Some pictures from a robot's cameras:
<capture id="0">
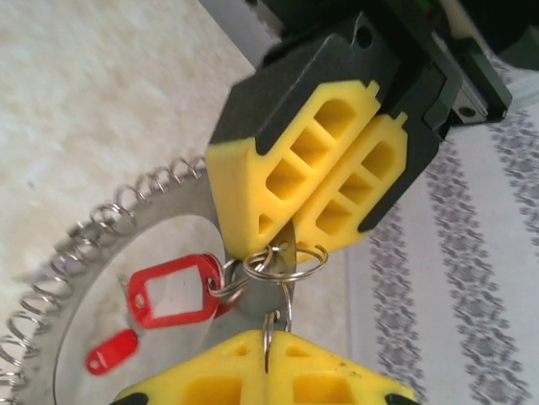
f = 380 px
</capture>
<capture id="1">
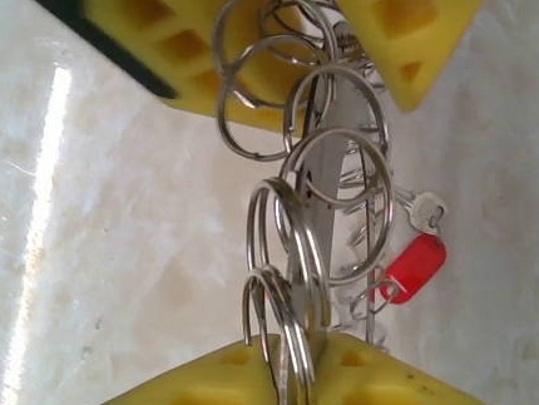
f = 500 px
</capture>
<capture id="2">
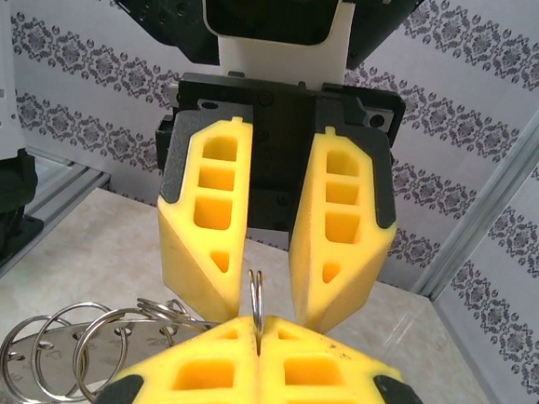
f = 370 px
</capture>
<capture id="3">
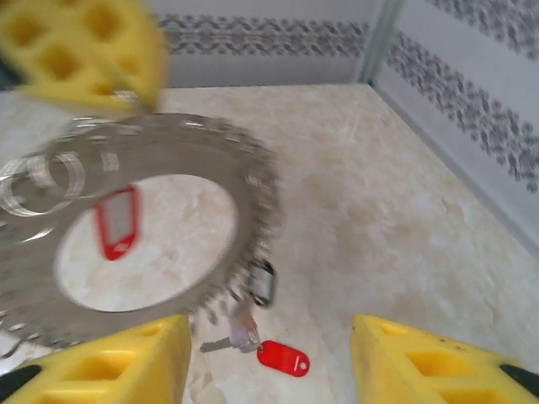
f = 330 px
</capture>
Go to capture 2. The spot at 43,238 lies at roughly 19.8 inches from the camera.
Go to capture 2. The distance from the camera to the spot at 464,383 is 22.9 inches.
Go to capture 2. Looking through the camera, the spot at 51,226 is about 20.9 inches away.
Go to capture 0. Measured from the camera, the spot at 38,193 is 11.7 inches away.
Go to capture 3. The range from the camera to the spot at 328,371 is 11.6 inches.
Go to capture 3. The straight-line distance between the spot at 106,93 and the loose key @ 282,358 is 10.4 inches.
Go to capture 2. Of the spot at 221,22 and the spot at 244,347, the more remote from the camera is the spot at 221,22.
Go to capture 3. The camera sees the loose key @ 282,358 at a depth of 11.7 inches.
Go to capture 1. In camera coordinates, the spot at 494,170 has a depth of 12.0 inches.
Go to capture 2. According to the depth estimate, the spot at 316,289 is 3.8 inches from the camera.
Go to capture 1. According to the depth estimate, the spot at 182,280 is 11.2 inches from the camera.
